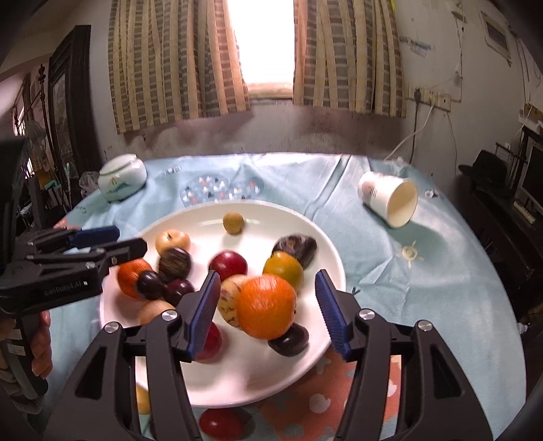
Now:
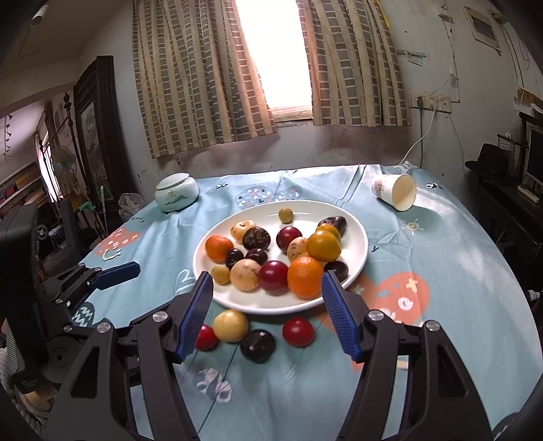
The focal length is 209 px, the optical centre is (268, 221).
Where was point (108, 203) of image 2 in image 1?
[73, 181]
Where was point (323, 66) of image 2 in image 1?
[312, 41]
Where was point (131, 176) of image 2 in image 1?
[98, 153]
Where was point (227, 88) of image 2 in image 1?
[200, 58]
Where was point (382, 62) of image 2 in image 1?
[381, 44]
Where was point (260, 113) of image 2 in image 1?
[233, 88]
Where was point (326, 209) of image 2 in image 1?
[288, 221]
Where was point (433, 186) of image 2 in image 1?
[433, 194]
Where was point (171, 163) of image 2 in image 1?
[137, 139]
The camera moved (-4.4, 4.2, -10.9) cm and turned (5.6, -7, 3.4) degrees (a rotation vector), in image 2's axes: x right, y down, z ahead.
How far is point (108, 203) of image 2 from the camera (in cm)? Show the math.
In image 1: (73, 181)
Lens distortion: too large to triangulate
Depth by eye ~ 137.5 cm
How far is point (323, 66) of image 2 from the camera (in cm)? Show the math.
In image 1: (312, 41)
Lens distortion: too large to triangulate
Depth by eye ~ 71.9 cm
